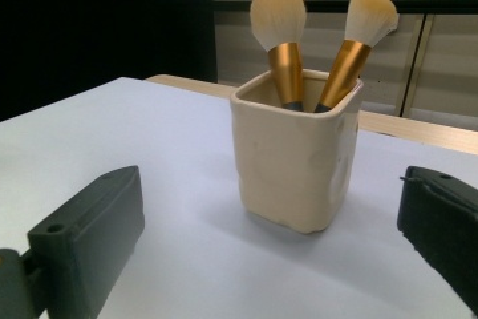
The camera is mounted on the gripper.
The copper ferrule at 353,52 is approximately 0.018 m in width.
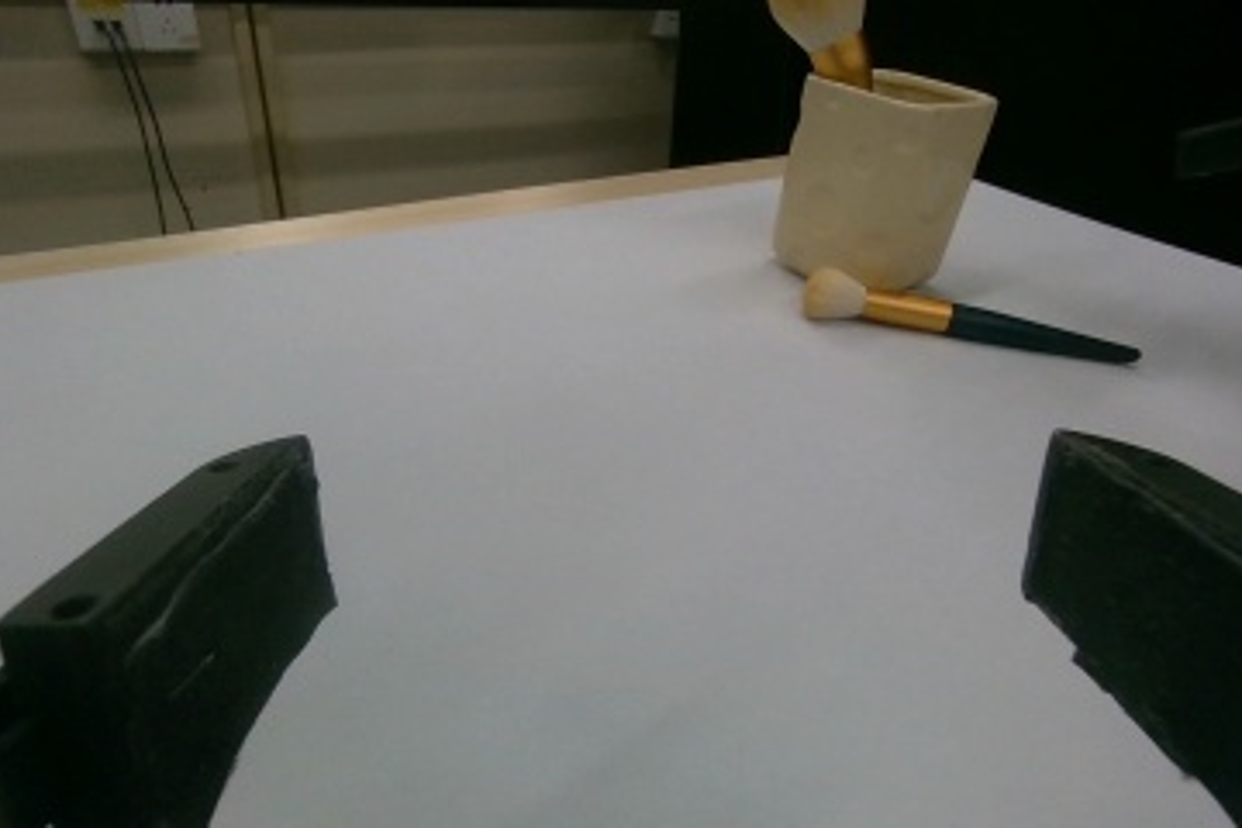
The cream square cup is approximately 0.096 m in width.
